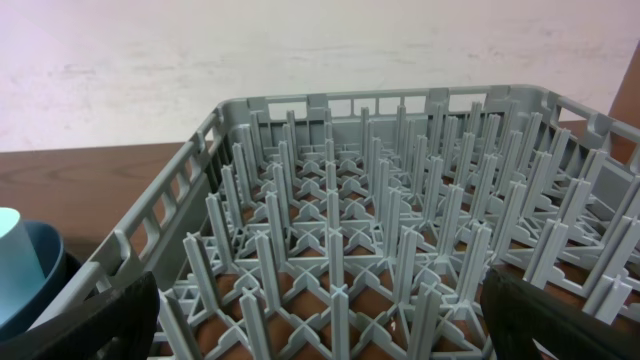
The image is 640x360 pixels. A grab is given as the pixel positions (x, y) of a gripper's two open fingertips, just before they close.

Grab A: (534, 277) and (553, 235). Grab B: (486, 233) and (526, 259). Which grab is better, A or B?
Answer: A

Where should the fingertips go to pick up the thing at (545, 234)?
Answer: [[521, 241], [569, 269]]

